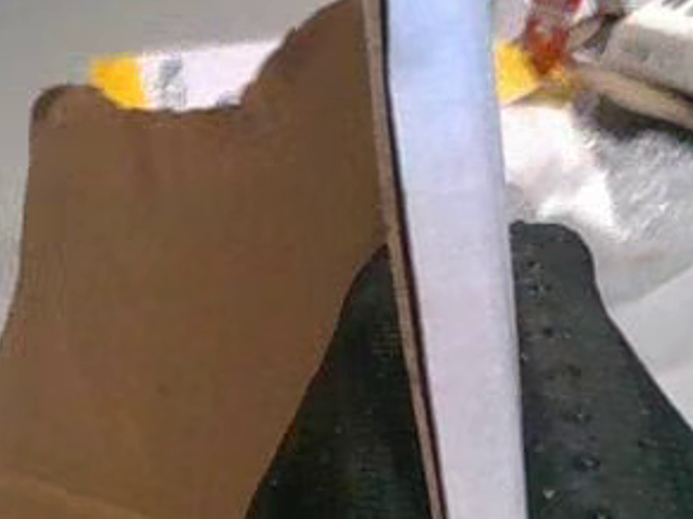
Pixel x=584, y=13 from pixel x=394, y=120, distance? [inches] Tell me briefly.
About 17.4 inches, straight-line.
Which sits further from the lens, pixel x=591, y=308 or pixel x=653, y=248? Answer in a sentence.
I'd go with pixel x=653, y=248.
What's the range from the camera to pixel x=615, y=172? [inches] Answer in a sentence.
That's 11.4 inches.
Pixel x=394, y=120 and pixel x=584, y=13: which one is nearer to the camera? Answer in a sentence.
I'd say pixel x=394, y=120.
